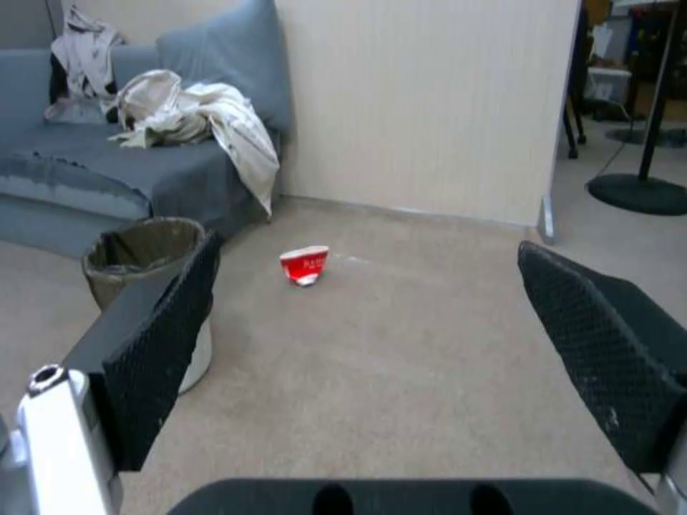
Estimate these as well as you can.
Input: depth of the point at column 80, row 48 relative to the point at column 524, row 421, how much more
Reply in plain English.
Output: 1.07 meters more distance.
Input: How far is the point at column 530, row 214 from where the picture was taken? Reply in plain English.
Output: 1.44 meters from the camera.
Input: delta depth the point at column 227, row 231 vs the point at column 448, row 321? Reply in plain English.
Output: Roughly 0.41 meters farther from the camera.
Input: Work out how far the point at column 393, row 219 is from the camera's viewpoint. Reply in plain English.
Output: Maybe 1.53 meters.
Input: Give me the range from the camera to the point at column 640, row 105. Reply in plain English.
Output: Its depth is about 3.22 meters.
